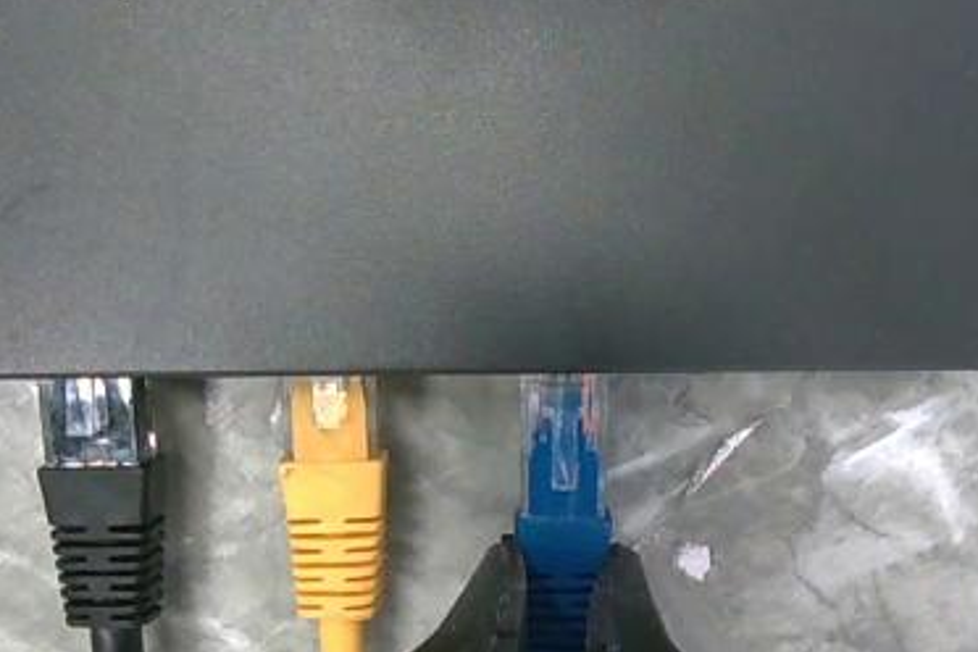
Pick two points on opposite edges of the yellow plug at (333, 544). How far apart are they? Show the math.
Real size ≈ 1.2 cm
Endpoints: (290, 544), (385, 544)
Size in pixels = 385 − 290 = 95 px
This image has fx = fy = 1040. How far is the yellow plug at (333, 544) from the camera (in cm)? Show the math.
Depth = focal length × real size / size in pixels = 1040 × 1.2 / 95 = 13.1 cm
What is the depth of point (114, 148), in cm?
11.4
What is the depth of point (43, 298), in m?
0.12
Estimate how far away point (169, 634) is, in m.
0.15
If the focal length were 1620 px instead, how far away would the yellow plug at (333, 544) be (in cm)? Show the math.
Depth = focal length × real size / size in pixels = 1620 × 1.2 / 95 = 20.5 cm
